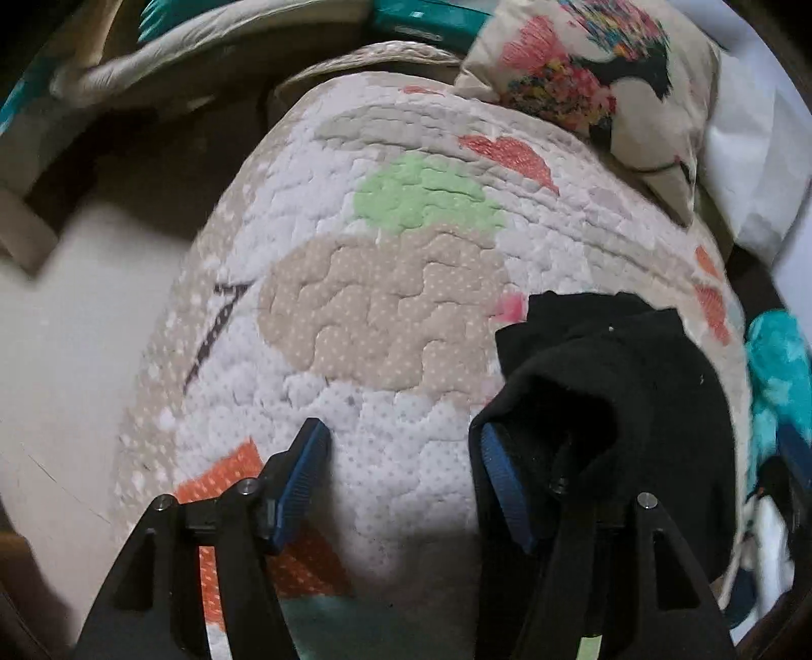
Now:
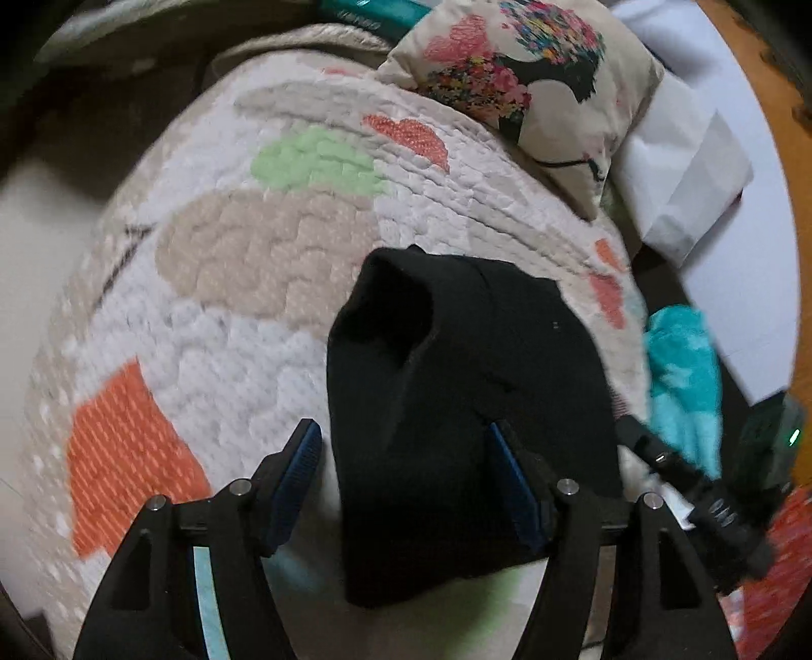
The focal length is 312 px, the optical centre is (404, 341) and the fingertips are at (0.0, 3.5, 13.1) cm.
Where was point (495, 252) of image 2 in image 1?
[615, 281]
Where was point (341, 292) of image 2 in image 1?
[480, 351]
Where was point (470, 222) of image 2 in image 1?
[588, 249]
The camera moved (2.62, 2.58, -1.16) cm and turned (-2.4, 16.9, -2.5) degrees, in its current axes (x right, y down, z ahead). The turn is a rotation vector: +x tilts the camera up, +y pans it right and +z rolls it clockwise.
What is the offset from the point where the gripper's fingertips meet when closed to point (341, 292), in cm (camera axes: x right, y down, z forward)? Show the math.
Match in image 1: (480, 351)
Lens distortion: small
With the camera's turn undone = (480, 351) rotated by (2.4, -16.9, 2.5) degrees = (386, 339)
Disparity in y = 339 - 292 = 47 px
Pixels from centre = 339 - 341 = -2 px
Depth = (focal length × move down - pixels from centre × move ahead) / disparity = (312 × 2.58 - (-2) × (-1.16)) / 47 = (804.96 - 2.32) / 47 = 802.64 / 47 = 17.1 cm
Right of the camera = (x - centre x) × depth / focal length = (341 - 404) × 17.1 / 312 = -3.5 cm
Down from the camera = (y - centre y) × depth / focal length = (292 - 341) × 17.1 / 312 = -2.7 cm
From the fingertips = (right, down, depth) - fingertips = (-3.5, -2.7, 17.1) - (0.0, 3.5, 13.1) = (-3.5, -6.2, 4.0) cm
Between the fingers? no
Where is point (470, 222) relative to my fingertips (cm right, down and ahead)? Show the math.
Match in image 1: (588, 249)
Lens distortion: too large to triangulate
Estimated depth ≈ 25.8 cm
Right of the camera ≈ 5.9 cm
Down from the camera ≈ -10.6 cm
From the fingertips = (right, down, depth) - fingertips = (5.9, -10.6, 25.8) - (0.0, 3.5, 13.1) = (5.9, -14.1, 12.7) cm
Between the fingers? no
